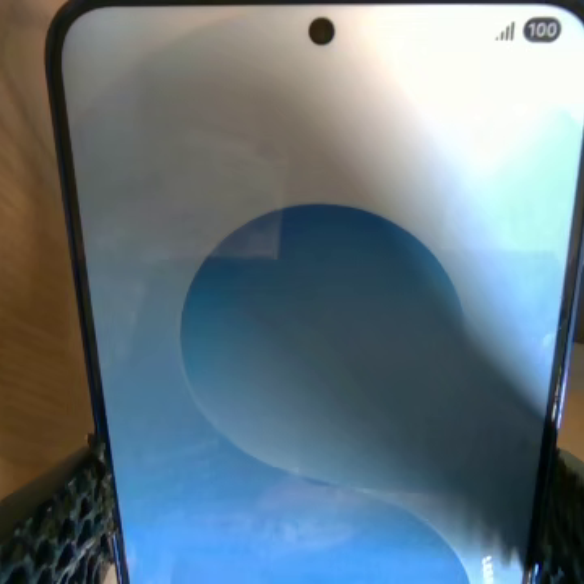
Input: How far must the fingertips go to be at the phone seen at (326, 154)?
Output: 5.7 cm
